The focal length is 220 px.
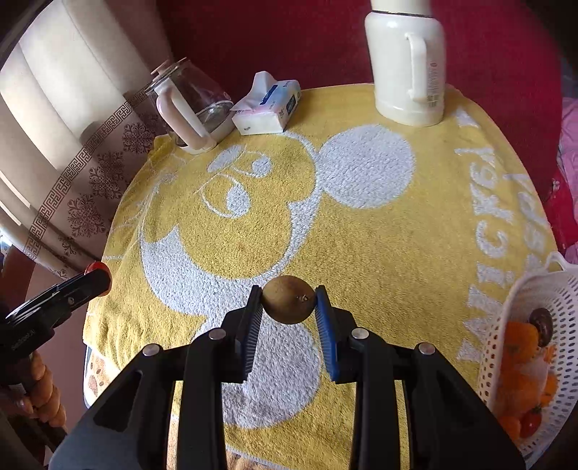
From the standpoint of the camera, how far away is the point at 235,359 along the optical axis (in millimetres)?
72

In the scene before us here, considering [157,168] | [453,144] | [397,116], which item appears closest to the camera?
[453,144]

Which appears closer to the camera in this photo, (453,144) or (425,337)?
(425,337)

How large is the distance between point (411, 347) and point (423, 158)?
230 millimetres

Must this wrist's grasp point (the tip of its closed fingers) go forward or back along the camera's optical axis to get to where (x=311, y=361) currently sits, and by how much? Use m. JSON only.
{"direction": "forward", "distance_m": 0.053}

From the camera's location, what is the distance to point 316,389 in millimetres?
166

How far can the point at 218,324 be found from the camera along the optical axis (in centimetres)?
22.7

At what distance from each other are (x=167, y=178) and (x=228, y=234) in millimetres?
235

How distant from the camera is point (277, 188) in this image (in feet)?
0.959

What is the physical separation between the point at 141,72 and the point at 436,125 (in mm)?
984

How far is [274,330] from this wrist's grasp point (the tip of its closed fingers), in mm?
97

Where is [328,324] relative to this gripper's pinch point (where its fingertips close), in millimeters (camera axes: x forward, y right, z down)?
(-41, 17, 0)

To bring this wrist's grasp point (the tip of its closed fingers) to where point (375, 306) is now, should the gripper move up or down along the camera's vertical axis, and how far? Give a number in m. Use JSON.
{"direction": "down", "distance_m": 0.028}

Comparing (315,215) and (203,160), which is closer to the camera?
(315,215)

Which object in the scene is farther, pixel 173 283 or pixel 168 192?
pixel 168 192

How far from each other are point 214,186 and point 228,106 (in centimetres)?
21.9

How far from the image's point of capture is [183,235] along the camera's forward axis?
1.032 feet

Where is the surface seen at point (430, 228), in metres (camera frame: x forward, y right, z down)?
(0.201, 0.154, -0.009)

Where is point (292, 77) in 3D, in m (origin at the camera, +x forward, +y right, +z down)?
(0.698, 0.021, -0.615)

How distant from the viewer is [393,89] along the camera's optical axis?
0.811ft

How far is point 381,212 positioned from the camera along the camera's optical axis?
22.9 cm

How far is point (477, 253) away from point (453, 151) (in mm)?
155

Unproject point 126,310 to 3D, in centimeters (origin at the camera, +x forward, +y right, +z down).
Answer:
(28.3, -26.6, 12.1)

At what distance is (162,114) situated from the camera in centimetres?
27.5

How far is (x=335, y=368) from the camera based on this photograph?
0.069m

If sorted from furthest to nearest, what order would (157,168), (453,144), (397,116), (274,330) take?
(157,168)
(397,116)
(453,144)
(274,330)

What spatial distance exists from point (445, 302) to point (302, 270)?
15.2 centimetres
